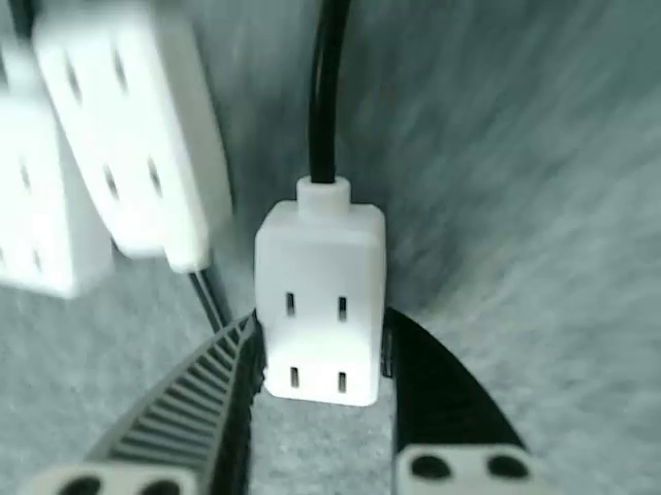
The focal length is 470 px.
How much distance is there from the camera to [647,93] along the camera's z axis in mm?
95

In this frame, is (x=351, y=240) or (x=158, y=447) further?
(x=351, y=240)

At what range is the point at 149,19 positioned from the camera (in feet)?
0.320

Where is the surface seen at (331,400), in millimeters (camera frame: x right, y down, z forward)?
(1, 38, 118)

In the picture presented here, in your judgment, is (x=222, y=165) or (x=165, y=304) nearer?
(x=222, y=165)

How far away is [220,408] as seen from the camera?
0.091 metres

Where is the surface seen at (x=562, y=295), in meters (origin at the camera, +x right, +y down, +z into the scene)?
(0.059, 0.012, 0.118)

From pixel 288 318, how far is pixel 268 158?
4.3 cm

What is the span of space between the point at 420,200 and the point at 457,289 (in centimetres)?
2.7

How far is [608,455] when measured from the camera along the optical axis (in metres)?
0.133

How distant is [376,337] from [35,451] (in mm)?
194

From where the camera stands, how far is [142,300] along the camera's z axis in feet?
0.515

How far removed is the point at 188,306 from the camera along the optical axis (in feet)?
0.501

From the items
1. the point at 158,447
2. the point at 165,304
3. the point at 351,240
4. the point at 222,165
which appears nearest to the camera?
the point at 158,447

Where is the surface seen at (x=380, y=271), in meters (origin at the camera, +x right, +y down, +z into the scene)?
(0.012, 0.005, 0.104)

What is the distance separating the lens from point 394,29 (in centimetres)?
10.3

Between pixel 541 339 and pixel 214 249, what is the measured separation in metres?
0.095

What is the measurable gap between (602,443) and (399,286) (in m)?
0.073

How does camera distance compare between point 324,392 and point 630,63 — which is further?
point 324,392

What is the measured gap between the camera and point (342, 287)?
10.4 centimetres

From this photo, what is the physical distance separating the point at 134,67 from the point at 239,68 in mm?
26

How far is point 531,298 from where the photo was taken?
122mm

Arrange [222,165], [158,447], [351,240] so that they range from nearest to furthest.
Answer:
[158,447]
[351,240]
[222,165]
